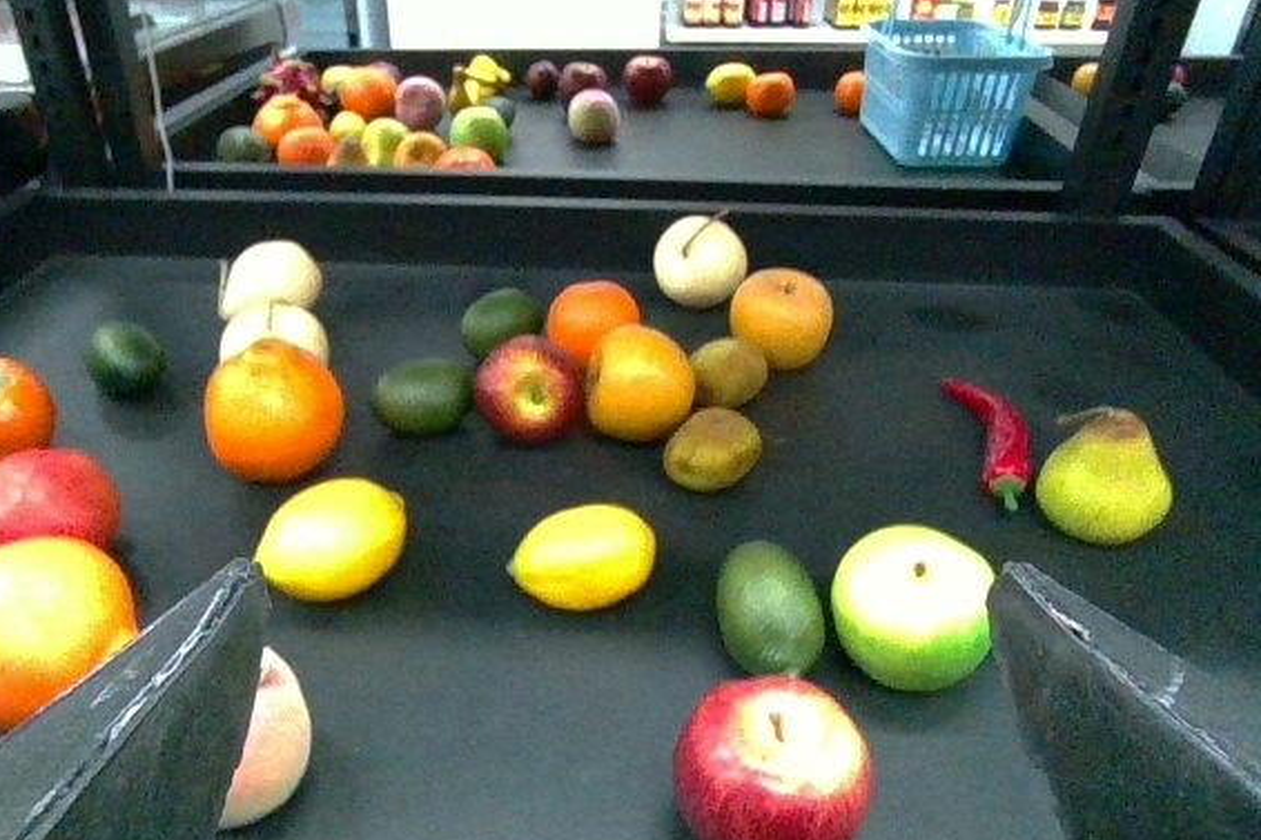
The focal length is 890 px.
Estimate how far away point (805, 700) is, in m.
0.395
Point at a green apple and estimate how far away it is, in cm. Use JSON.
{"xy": [910, 602], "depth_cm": 46.0}
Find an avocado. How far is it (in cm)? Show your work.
Pixel: (771, 602)
Edges: (716, 608), (823, 608)
Apparent size = 823 - 716 = 107 px
True size: about 5.8 cm
Depth = focal length * true size / apparent size = 890 * 5.8 / 107 = 48.2 cm
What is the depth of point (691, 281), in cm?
87.2
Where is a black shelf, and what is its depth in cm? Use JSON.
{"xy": [504, 812], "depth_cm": 42.5}
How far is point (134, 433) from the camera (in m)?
0.709
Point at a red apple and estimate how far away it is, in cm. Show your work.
Pixel: (771, 774)
Edges: (673, 779), (872, 779)
Apparent size = 872 - 673 = 199 px
True size: about 8.4 cm
Depth = focal length * true size / apparent size = 890 * 8.4 / 199 = 37.6 cm
